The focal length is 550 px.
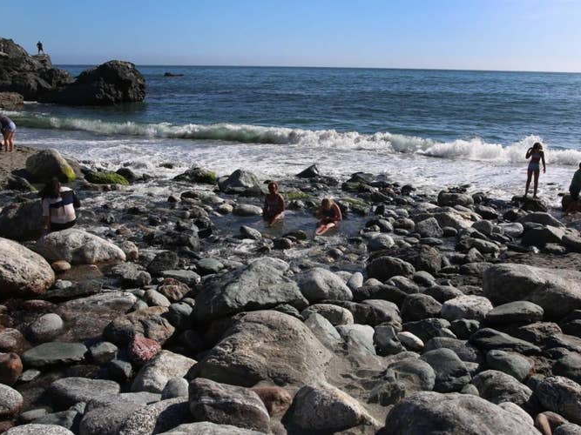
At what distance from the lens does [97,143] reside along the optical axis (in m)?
22.2

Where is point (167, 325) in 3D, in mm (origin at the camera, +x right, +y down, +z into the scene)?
(-1406, 1243, 6364)

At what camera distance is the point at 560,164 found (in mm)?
19376

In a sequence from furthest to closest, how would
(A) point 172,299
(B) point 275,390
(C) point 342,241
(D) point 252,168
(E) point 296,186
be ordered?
(D) point 252,168 > (E) point 296,186 > (C) point 342,241 > (A) point 172,299 > (B) point 275,390

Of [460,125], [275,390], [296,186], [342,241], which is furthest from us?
[460,125]

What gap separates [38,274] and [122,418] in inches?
162

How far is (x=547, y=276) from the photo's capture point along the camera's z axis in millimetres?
6788

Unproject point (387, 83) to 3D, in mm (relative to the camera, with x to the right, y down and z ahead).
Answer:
(11842, -16361, 67323)

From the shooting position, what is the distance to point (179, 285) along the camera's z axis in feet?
25.3

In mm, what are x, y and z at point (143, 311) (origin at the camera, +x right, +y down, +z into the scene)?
(-1794, 1153, 6779)

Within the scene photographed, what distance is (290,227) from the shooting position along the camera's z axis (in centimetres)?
1152

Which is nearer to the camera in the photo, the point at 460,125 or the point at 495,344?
the point at 495,344

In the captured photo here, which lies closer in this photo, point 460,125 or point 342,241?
point 342,241

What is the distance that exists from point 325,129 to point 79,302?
2164 centimetres

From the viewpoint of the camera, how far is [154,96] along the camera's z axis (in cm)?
5241

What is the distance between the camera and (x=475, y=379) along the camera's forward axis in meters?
4.92

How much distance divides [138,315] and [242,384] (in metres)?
2.33

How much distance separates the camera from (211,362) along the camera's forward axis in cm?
480

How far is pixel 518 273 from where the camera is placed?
22.5 ft

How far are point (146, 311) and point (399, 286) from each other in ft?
11.2

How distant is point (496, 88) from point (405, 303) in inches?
2285

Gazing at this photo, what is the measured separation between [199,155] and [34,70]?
109ft
